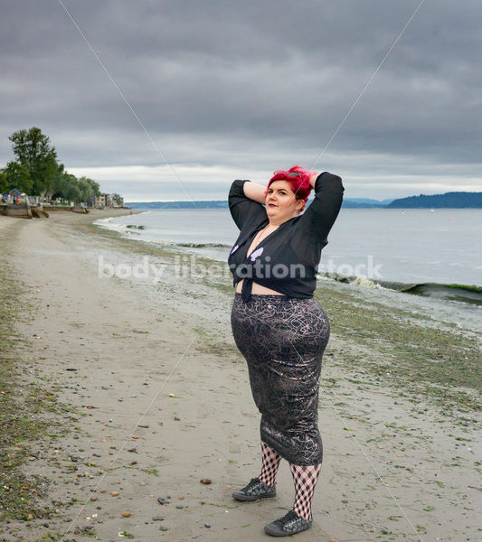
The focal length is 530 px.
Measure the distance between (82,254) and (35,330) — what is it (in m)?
15.1

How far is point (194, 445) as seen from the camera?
5.26 m

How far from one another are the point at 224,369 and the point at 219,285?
10.8 m

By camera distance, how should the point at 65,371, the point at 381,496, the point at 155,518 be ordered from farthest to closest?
the point at 65,371, the point at 381,496, the point at 155,518

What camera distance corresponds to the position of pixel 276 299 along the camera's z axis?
3.71m

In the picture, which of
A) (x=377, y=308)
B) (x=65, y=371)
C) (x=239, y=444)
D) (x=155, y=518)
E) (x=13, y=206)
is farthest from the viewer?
(x=13, y=206)

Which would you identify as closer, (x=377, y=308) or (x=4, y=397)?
(x=4, y=397)

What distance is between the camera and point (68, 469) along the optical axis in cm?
442

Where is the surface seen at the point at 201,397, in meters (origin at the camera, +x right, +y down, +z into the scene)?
(-0.50, 1.60, 6.71)

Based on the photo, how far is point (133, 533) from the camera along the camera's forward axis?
144 inches

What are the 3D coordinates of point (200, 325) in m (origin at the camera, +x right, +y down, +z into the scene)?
(-0.88, 1.18, 11.47)

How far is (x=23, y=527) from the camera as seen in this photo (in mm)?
3549

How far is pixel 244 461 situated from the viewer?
5059 millimetres

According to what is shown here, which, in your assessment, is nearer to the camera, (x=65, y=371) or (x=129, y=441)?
(x=129, y=441)

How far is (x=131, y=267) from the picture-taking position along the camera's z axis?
68.9ft

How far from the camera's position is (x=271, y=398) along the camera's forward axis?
3809 millimetres

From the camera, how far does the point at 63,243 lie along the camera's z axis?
2861 cm

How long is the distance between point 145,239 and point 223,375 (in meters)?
41.8

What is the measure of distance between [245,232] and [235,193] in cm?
44

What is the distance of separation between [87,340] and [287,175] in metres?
6.17

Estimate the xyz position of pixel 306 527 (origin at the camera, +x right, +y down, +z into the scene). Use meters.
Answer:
(0.47, 1.86, 3.86)

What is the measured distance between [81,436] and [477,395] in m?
6.01
